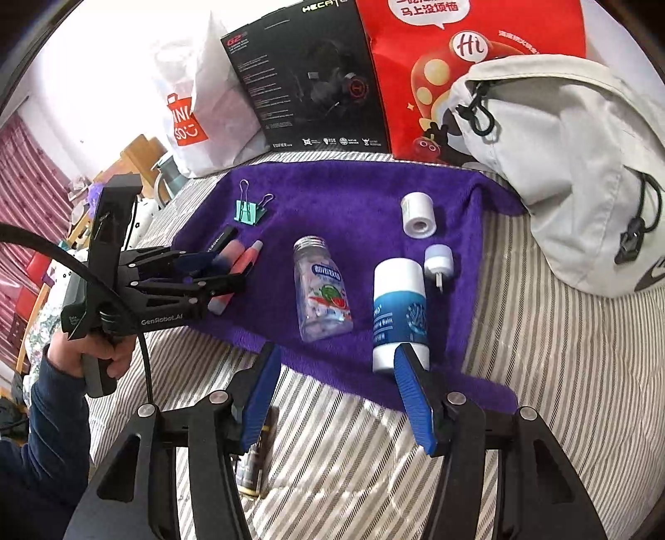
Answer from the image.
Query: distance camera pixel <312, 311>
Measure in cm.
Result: Around 16.8 cm
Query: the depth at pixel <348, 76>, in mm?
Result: Around 229 mm
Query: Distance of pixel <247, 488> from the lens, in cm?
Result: Around 13.4 cm
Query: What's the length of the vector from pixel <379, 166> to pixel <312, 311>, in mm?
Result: Around 166 mm
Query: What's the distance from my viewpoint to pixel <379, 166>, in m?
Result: Around 0.240 m
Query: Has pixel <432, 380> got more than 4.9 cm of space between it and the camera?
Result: Yep
